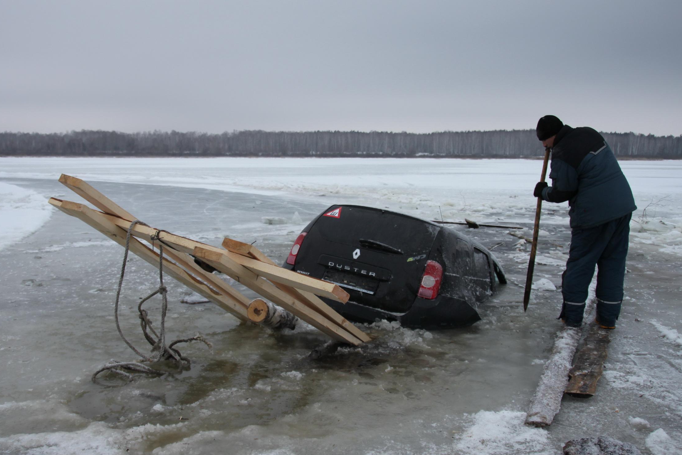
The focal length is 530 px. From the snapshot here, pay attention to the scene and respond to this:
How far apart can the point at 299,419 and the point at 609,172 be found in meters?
3.71

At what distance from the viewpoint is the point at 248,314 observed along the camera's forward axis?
12.5 ft

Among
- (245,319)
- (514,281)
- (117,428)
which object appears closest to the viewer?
(117,428)

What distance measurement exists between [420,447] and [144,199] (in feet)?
50.9

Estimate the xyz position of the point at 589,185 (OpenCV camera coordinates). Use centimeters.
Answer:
(233, -39, 504)

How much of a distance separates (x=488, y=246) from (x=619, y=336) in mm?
5076

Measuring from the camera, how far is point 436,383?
3837 mm

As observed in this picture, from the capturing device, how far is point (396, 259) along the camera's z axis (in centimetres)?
473

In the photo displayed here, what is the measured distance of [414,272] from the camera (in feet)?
15.3

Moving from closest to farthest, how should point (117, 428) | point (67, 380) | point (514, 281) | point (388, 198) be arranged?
point (117, 428) < point (67, 380) < point (514, 281) < point (388, 198)

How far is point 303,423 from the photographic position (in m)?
3.14

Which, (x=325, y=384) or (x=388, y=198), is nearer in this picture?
(x=325, y=384)

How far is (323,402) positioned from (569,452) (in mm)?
1457

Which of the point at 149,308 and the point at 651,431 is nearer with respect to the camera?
the point at 651,431

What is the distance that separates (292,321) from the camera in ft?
16.1

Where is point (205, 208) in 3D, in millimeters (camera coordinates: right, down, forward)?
(-3739, -516, 14433)

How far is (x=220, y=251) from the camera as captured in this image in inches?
130

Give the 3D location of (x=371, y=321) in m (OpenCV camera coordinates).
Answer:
(0.28, 0.87, 4.85)

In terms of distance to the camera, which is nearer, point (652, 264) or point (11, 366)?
point (11, 366)

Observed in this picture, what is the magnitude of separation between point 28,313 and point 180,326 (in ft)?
5.19

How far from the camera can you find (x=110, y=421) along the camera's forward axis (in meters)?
3.08

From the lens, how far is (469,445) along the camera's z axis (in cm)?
296

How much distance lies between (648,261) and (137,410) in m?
8.08
